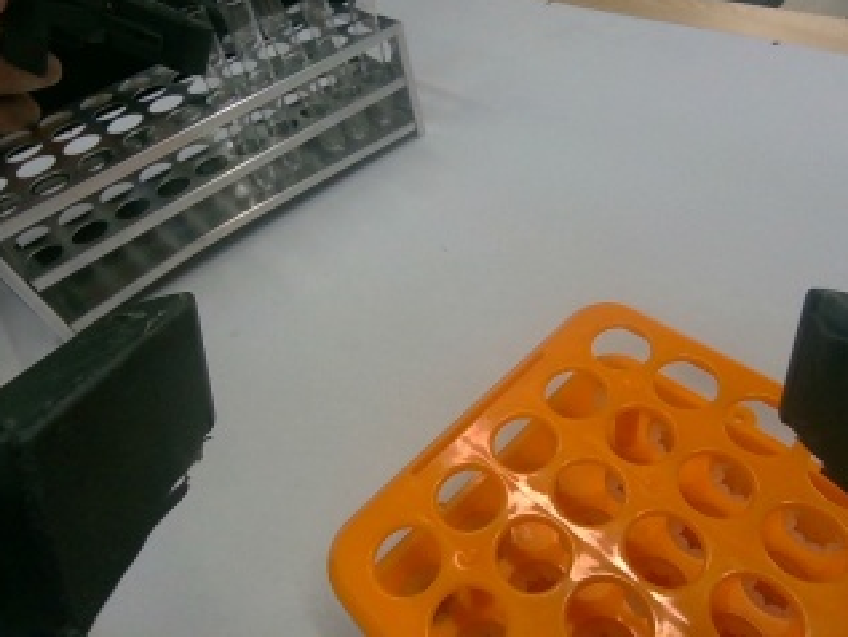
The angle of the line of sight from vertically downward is 44°.
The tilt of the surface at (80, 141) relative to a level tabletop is 1°.
